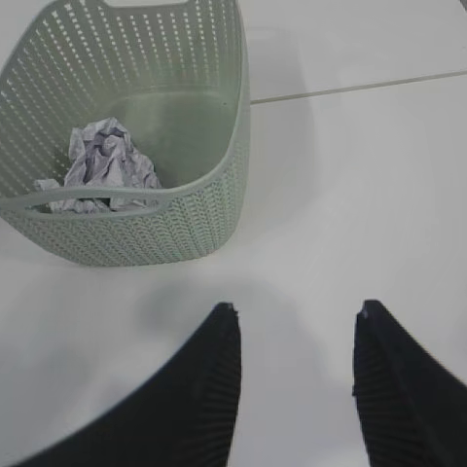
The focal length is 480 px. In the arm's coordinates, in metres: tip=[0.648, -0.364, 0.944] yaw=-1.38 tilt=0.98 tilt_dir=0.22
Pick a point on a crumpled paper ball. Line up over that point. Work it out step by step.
Crumpled paper ball: at (102, 164)
Where the gripper would land: (304, 422)
Error right in the image: about -0.133 m
Error up in the image: about 0.160 m
Image right, in the arm's axes = (cos(yaw), sin(yaw)) = (cos(-1.38), sin(-1.38)) = (0.190, -0.982)
Image up, in the arm's axes = (-sin(yaw), cos(yaw)) = (0.982, 0.190)
Move = error right * image right + error up * image up = -0.133 * (0.190, -0.982) + 0.160 * (0.982, 0.190) = (0.132, 0.161) m
Goal = tip + move = (0.648, -0.364) + (0.132, 0.161) = (0.780, -0.203) m
Distance to move = sqrt(0.132^2 + 0.161^2) = 0.208 m
Lined up before the move (within 0.02 m)? 0.208 >= 0.02, so no
